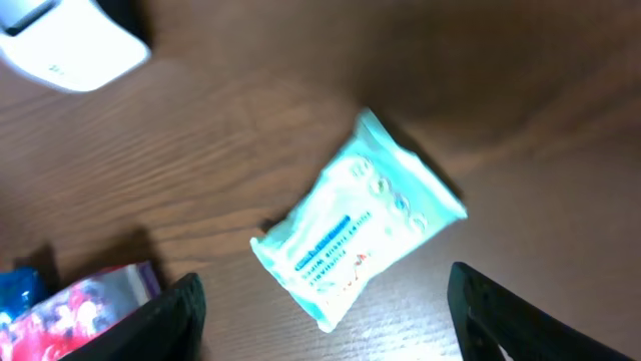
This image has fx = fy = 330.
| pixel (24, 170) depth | 0.326 m |
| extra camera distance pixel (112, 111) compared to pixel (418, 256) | 0.077 m |
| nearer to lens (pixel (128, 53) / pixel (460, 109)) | Pixel (460, 109) |
